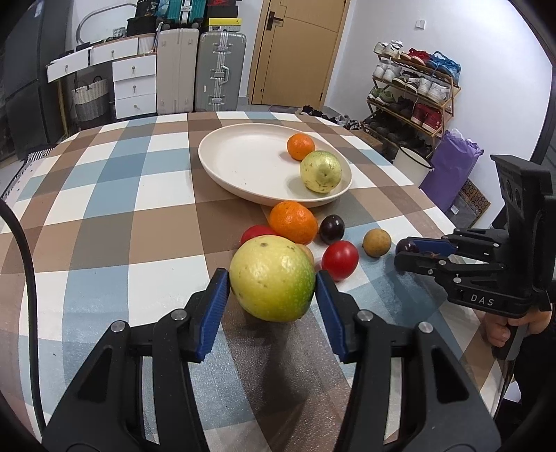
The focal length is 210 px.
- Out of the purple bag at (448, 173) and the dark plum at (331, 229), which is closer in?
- The dark plum
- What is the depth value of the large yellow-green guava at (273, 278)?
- 10.5 cm
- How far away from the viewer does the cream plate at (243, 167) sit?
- 35.3 cm
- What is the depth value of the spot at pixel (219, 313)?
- 9.3 cm
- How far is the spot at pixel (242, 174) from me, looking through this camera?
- 33.8 cm
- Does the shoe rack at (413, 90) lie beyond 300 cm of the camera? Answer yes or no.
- No
